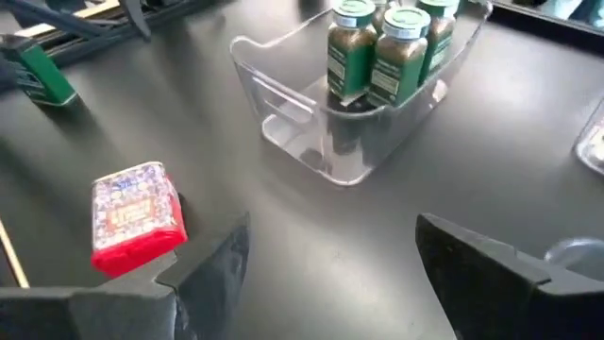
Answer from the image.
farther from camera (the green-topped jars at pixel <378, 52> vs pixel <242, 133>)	pixel <242, 133>
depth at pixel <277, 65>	36.2 cm
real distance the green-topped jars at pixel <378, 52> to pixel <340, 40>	4.5 cm
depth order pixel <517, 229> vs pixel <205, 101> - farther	pixel <205, 101>
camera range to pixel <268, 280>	26.5 cm
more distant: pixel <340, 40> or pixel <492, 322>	pixel <340, 40>
